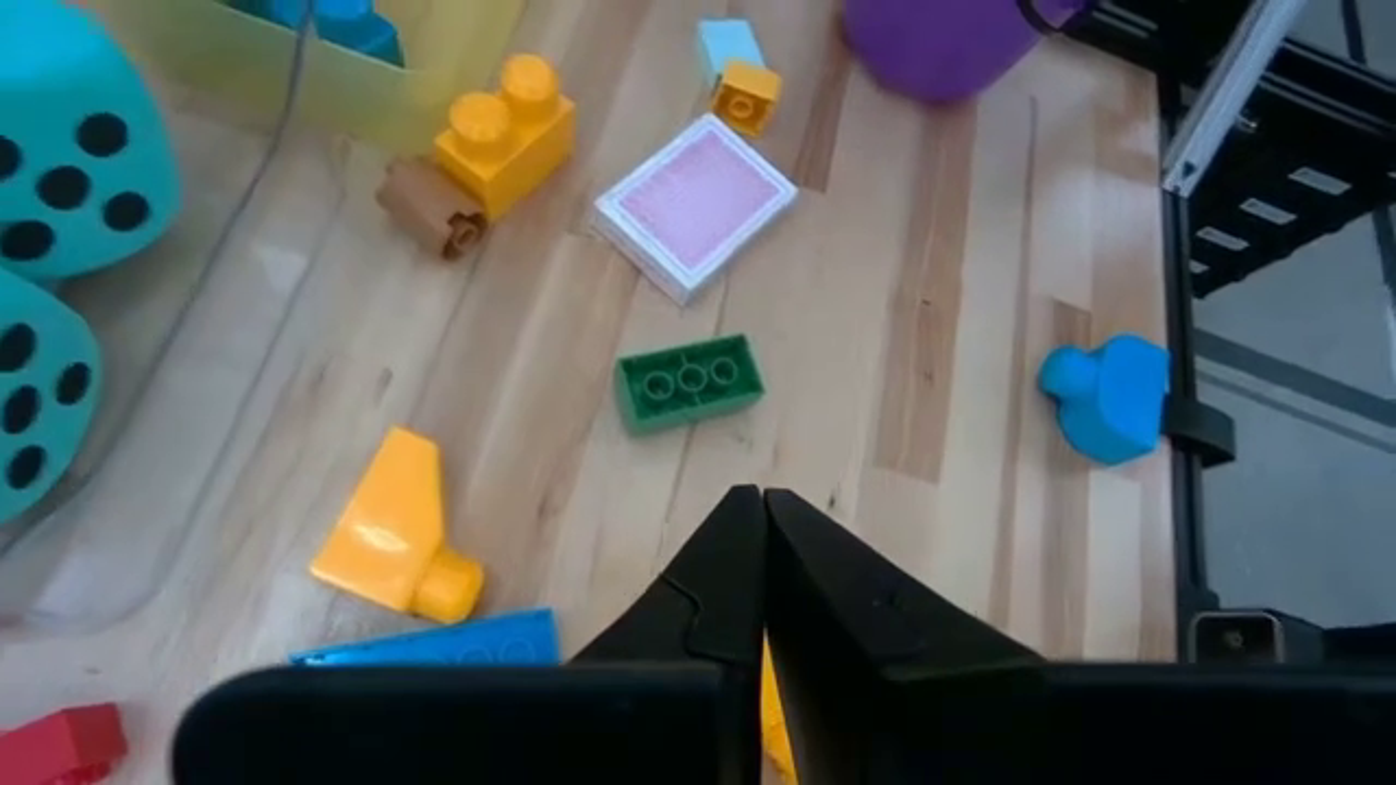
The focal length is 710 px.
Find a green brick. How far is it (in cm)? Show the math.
Pixel: (690, 382)
Edge pixels: (619, 398), (758, 370)
Span in the image = √((758 − 619)² + (398 − 370)²) = 142 px
Actual span ≈ 6.8 cm
Depth = focal length × actual span / span in the image = 710 × 6.8 / 142 = 34.0 cm
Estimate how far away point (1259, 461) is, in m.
1.532
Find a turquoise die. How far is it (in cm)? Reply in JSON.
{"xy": [90, 173], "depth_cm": 25.3}
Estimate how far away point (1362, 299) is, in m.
1.810
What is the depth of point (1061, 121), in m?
0.481
